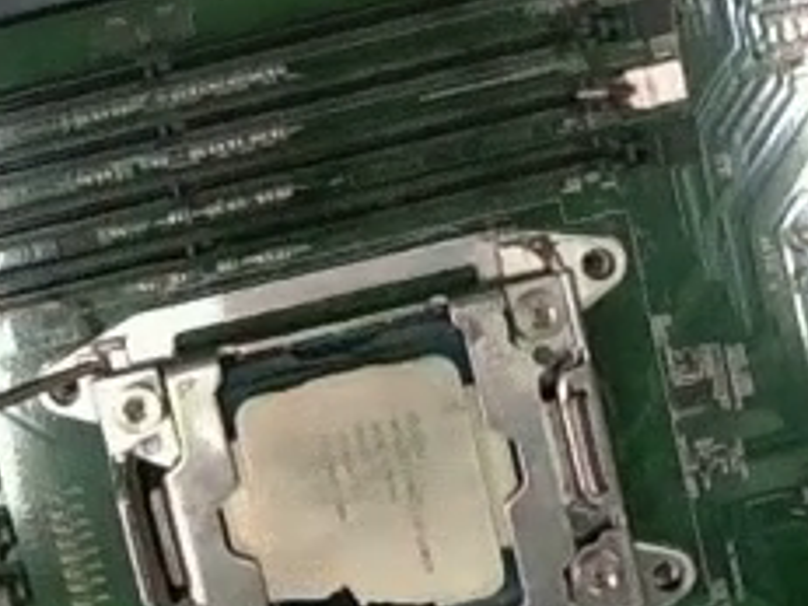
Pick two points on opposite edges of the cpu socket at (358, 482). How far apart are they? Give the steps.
Real size ≈ 8.4 cm
Endpoints: (128, 531), (607, 430)
Size in pixels = √((607 - 128)² + (531 - 430)²) = 490 px
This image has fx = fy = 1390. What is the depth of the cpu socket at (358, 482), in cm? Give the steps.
Depth = focal length × real size / size in pixels = 1390 × 8.4 / 490 = 23.8 cm
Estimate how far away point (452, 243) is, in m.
0.238
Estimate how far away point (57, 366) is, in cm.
24.1
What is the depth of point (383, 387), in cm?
23.3
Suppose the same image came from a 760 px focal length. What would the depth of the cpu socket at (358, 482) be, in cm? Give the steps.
Depth = focal length × real size / size in pixels = 760 × 8.4 / 490 = 13.0 cm
